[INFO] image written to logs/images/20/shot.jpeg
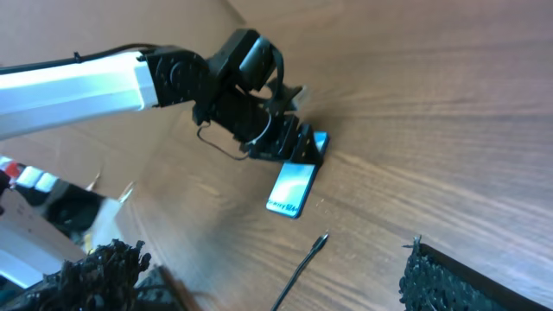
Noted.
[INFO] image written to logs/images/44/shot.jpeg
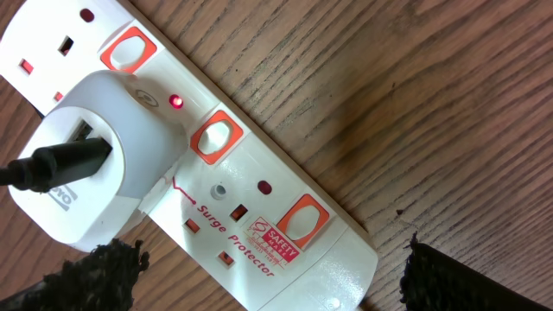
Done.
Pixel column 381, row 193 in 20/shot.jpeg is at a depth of 15.1 inches.
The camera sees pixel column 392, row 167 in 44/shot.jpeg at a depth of 5.4 inches.
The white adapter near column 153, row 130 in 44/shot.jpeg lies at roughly 3.8 inches from the camera.
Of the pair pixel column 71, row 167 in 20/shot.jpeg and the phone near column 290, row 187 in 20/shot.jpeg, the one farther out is pixel column 71, row 167 in 20/shot.jpeg.
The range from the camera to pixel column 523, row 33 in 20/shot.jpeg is 14.3 inches.
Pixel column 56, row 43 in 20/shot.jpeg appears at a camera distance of 29.5 inches.
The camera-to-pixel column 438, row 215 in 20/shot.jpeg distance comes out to 12.8 inches.
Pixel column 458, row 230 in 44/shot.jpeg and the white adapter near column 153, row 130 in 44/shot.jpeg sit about 5.8 inches from each other.
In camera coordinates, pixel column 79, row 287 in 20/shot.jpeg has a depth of 2.7 inches.
